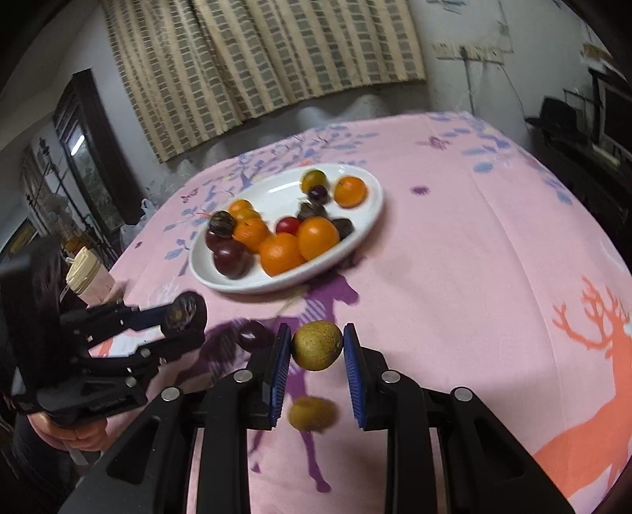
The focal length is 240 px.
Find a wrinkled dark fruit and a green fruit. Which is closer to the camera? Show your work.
Wrinkled dark fruit: pixel (253, 336), depth: about 18.7 cm
Green fruit: pixel (316, 343), depth: about 11.2 cm
Depths: 11.2 < 18.7
Answer: green fruit
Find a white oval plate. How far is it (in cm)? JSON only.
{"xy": [277, 197], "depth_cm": 37.8}
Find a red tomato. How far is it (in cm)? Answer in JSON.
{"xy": [288, 223], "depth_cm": 27.1}
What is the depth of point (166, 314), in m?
0.175
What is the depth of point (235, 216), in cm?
31.3
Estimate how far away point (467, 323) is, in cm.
15.2
